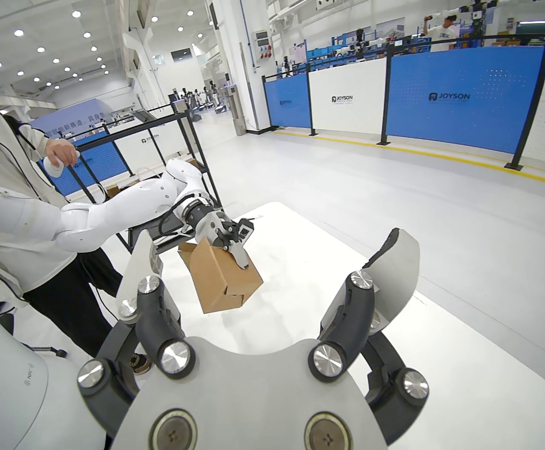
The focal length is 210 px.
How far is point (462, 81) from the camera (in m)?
1.83
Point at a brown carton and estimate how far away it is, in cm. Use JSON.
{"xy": [224, 286], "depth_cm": 29.8}
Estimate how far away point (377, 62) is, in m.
2.40
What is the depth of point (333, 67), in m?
2.87
